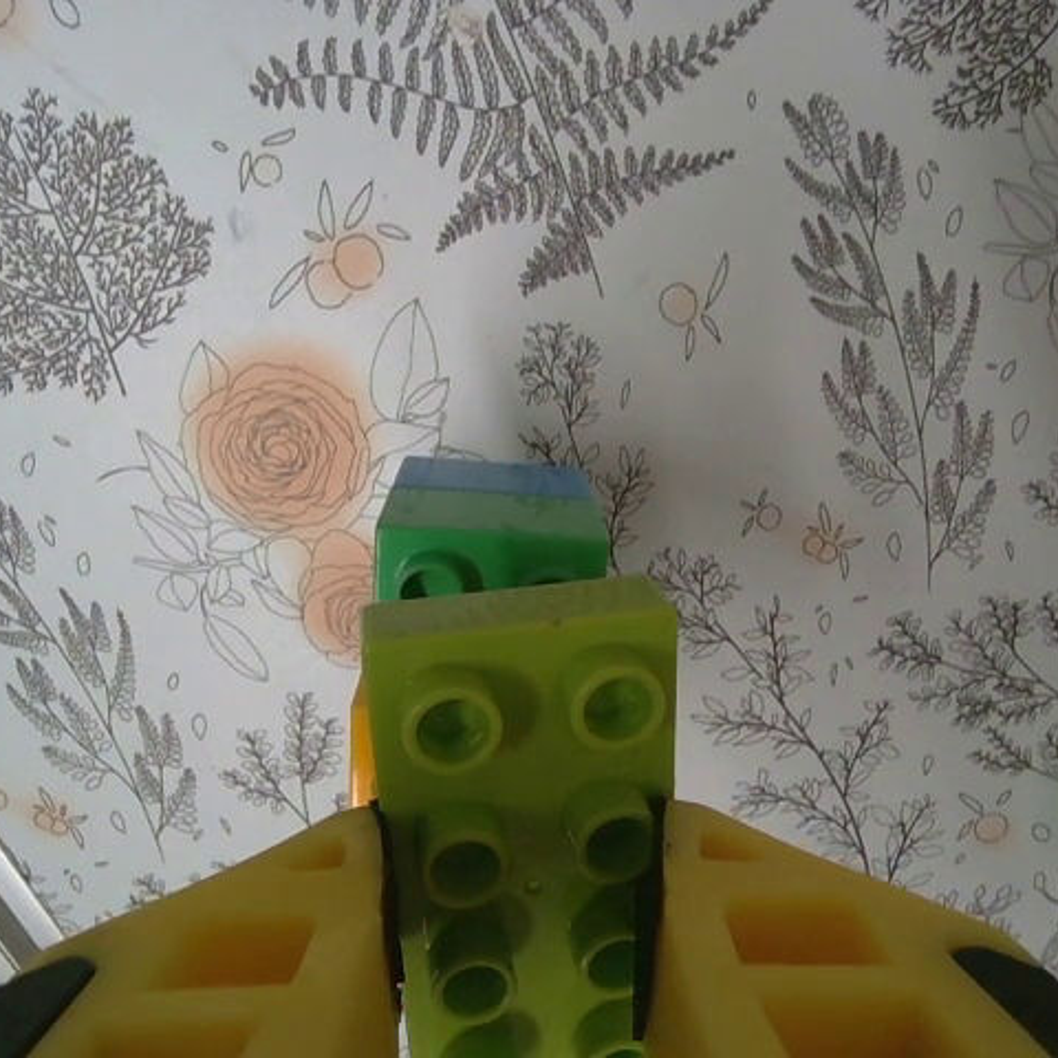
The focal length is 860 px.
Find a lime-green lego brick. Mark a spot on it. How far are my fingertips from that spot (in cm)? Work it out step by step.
Where the fingertips would meet: at (517, 856), depth ≈ 9.3 cm
Lime-green lego brick: at (523, 704), depth ≈ 8.6 cm
Forward = object depth − fingertip depth = 8.6 − 9.3 = -0.7 cm
Right of the fingertips ≈ 0.0 cm
Down from the fingertips ≈ -1.8 cm
Straight-line distance = √(forward² + right² + down²) = √((-0.7)² + 0.0² + (-1.8)²) = 1.9 cm
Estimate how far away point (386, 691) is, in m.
0.084
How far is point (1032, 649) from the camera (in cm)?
20.7
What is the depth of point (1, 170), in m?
0.169
